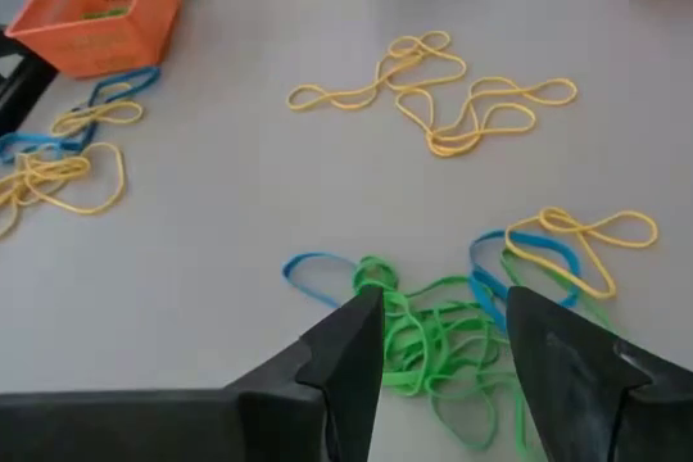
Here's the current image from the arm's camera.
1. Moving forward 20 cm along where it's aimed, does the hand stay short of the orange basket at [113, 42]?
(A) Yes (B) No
(A)
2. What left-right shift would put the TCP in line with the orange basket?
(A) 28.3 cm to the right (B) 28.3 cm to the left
(B)
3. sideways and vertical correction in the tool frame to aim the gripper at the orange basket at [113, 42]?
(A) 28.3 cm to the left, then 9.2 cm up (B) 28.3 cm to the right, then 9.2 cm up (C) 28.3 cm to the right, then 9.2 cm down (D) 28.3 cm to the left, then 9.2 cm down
(A)
